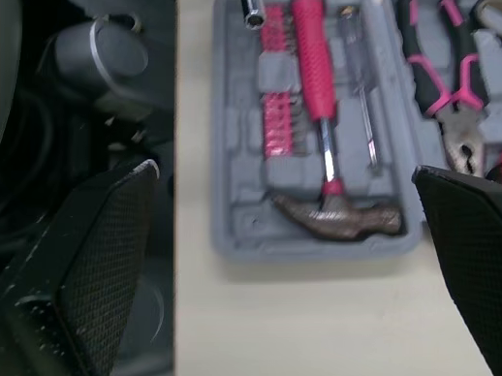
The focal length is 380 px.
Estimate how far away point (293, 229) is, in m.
0.225
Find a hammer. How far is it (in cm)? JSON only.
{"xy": [337, 220], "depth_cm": 21.2}
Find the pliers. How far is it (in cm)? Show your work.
Position in the image: (457, 110)
Opposite edges: (414, 93), (482, 76)
Span in pixels = √((482 - 414)² + (93 - 76)²) = 70 px
True span ≈ 4.8 cm
Depth = focal length · true span / span in pixels = 380 · 4.8 / 70 = 26.1 cm
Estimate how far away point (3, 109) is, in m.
0.198
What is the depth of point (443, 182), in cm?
8.9
